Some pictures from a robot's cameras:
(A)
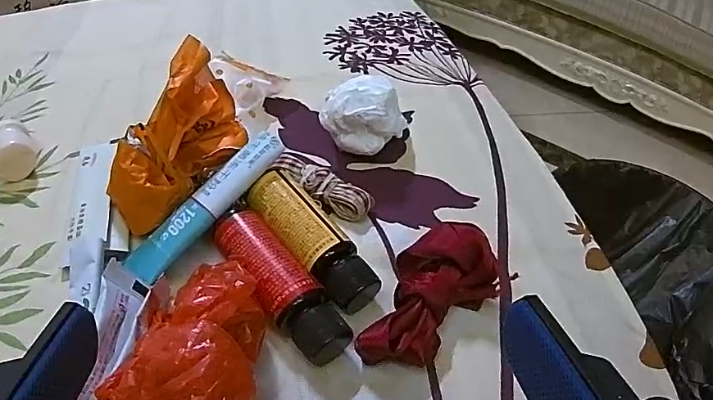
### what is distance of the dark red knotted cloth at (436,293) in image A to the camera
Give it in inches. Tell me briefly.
The depth is 7.1 in.

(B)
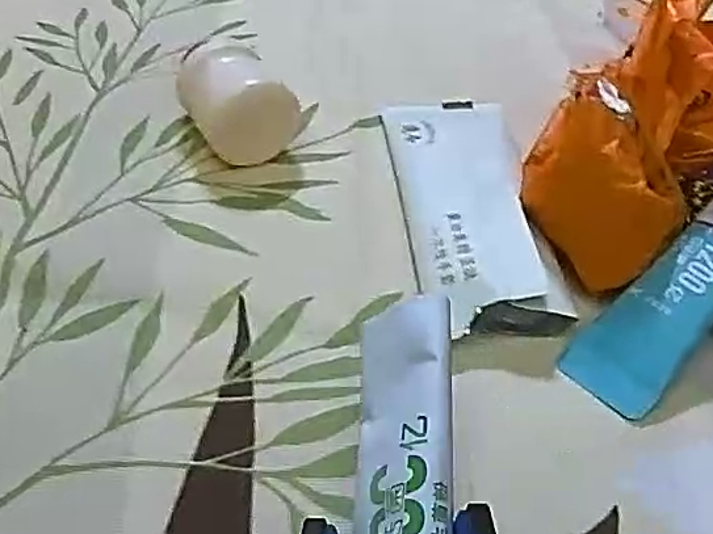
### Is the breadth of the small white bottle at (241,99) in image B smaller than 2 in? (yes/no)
Yes

